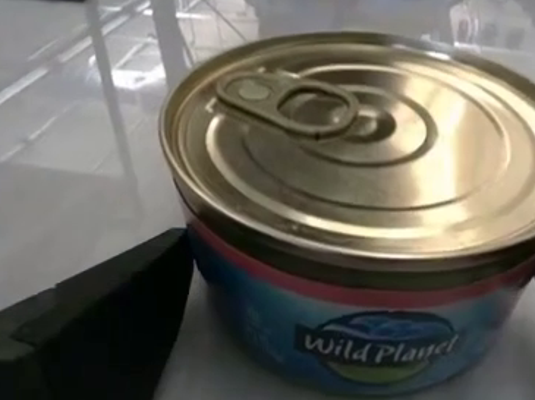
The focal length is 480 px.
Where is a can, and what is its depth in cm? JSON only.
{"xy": [378, 189], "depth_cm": 8.1}
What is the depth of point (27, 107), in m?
0.179
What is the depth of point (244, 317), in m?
0.091
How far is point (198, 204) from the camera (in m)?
0.079
